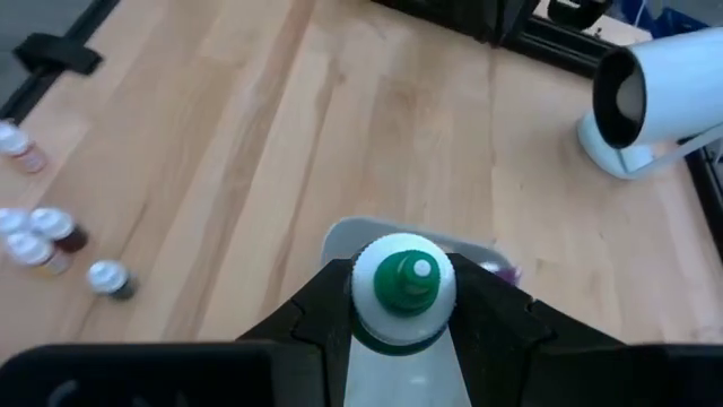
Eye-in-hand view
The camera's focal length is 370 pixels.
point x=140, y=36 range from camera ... 35.7 cm
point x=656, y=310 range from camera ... 37.1 cm
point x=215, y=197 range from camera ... 30.5 cm
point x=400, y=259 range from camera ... 8.8 cm
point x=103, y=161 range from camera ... 29.4 cm
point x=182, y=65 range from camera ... 35.5 cm
